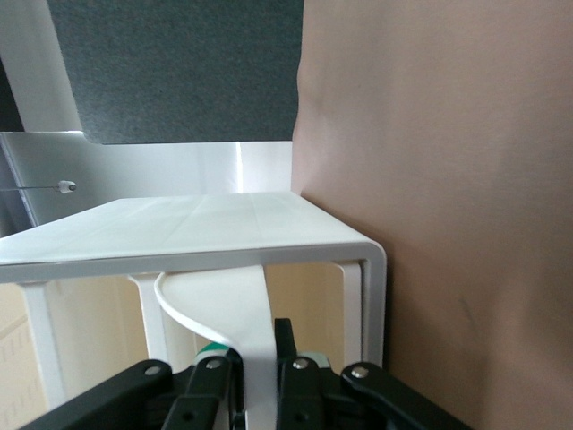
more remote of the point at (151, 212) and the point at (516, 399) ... The point at (151, 212)
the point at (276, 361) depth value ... 127 millimeters
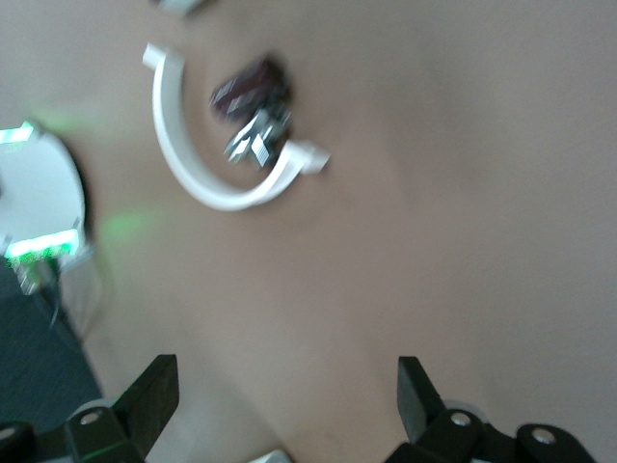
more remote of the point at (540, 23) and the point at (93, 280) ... The point at (93, 280)
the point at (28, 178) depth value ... 446 millimeters
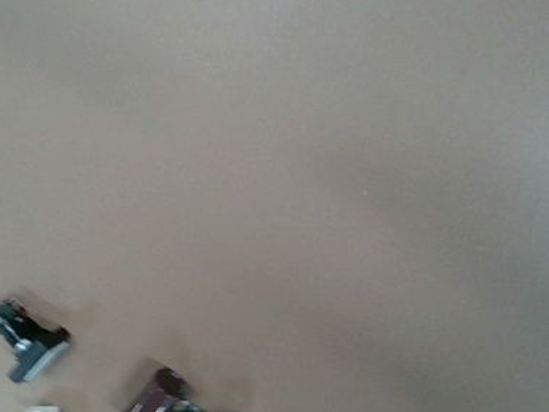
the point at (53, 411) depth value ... 464 millimeters
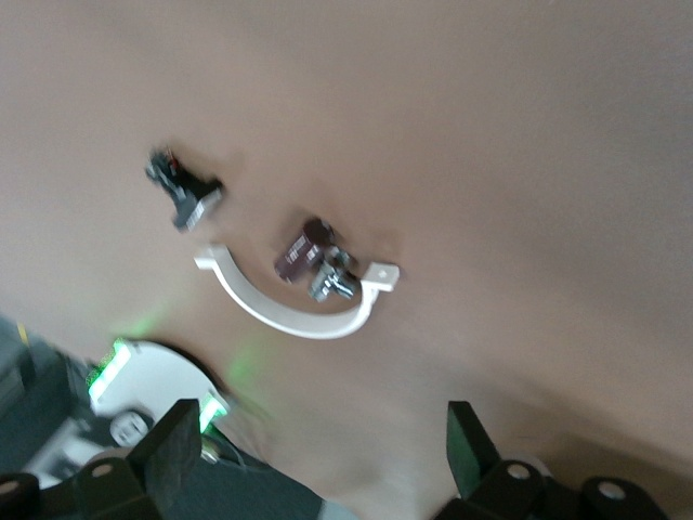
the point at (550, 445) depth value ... 464 millimeters
